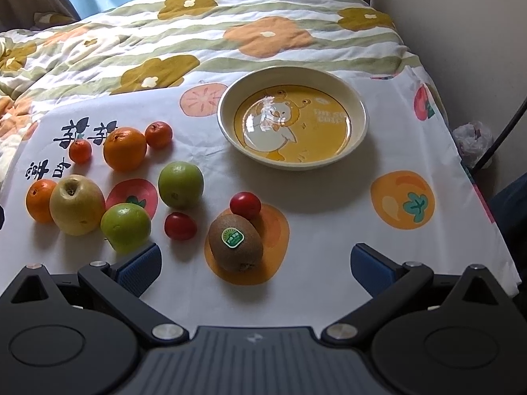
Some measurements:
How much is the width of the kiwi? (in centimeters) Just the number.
4.9
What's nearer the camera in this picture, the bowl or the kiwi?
kiwi
